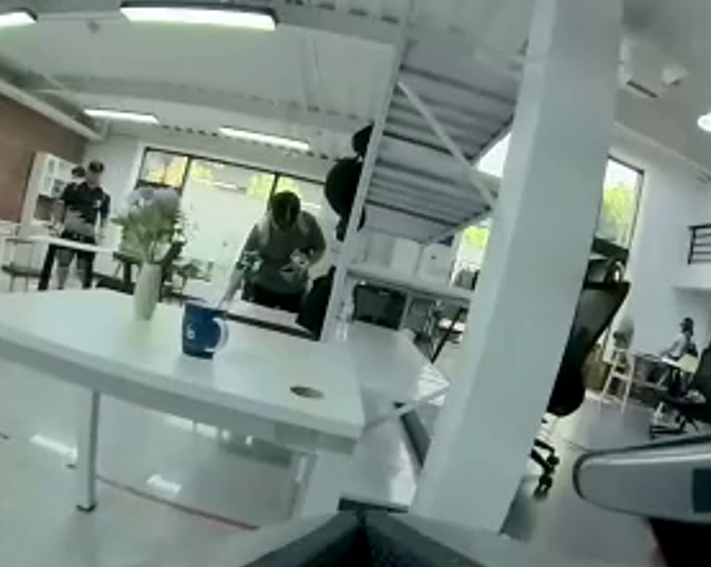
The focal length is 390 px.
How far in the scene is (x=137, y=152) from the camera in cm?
531.8

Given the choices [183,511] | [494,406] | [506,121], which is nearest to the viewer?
[494,406]

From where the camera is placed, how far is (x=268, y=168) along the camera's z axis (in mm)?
5350

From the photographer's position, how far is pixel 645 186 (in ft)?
16.76

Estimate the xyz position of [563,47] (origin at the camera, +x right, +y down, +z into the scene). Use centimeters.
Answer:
(70.0, -82.4, 115.2)

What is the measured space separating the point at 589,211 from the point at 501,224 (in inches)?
11.32

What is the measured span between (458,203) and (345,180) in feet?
2.71

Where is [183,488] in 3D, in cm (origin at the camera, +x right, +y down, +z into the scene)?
(-76.9, 89.6, 148.8)

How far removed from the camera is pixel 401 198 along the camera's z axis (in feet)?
7.16

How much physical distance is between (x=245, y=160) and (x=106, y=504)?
16.145 ft

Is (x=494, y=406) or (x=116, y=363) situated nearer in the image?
(x=116, y=363)

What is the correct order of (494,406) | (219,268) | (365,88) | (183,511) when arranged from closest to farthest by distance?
(494,406), (183,511), (365,88), (219,268)

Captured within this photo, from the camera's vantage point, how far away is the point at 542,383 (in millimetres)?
1138

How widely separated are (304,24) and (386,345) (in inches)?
104.26

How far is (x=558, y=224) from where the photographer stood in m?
1.14

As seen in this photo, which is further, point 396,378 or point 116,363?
point 396,378

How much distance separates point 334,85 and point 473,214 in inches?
120.65

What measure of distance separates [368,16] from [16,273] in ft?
13.06

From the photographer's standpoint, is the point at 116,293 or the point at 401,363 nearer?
the point at 116,293

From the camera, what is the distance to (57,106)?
16.375ft

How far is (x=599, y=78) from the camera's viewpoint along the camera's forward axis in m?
1.15

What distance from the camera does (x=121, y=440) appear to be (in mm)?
1727

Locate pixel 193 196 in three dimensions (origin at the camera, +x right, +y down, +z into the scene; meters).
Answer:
(-2.308, -1.284, 5.342)
